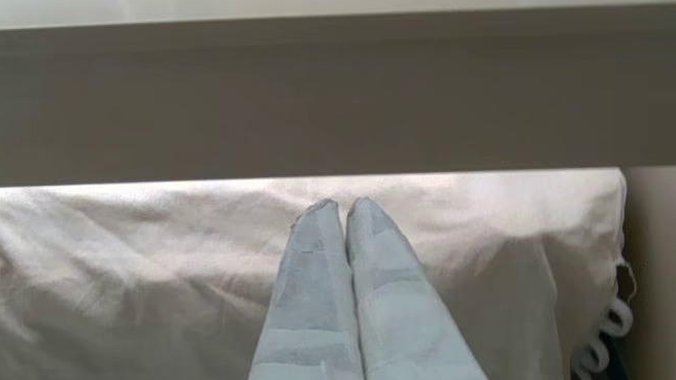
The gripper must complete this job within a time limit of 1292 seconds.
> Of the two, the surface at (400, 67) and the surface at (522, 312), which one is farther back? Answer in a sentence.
Depth comparison of the surface at (400, 67) and the surface at (522, 312): the farther is the surface at (522, 312).
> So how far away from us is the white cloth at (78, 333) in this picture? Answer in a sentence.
The camera is separated from the white cloth at (78, 333) by 66 centimeters.
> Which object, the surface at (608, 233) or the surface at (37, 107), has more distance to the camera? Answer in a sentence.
As for the surface at (608, 233) and the surface at (37, 107), the farther away is the surface at (608, 233).
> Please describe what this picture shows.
Two pale, wrapped gripper fingers extend over a light, wrinkled cloth towards a plain greyish-brown horizontal panel, with a curled white trim or cord visible at the right.
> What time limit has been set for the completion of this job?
The time limit is 1292 seconds.
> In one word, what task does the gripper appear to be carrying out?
Reaching
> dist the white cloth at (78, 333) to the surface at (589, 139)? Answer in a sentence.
Measured in 3D, the distance from the white cloth at (78, 333) to the surface at (589, 139) is 51 centimeters.
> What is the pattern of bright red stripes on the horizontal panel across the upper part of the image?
The panel has no red stripes; it is a plain greyish-brown.
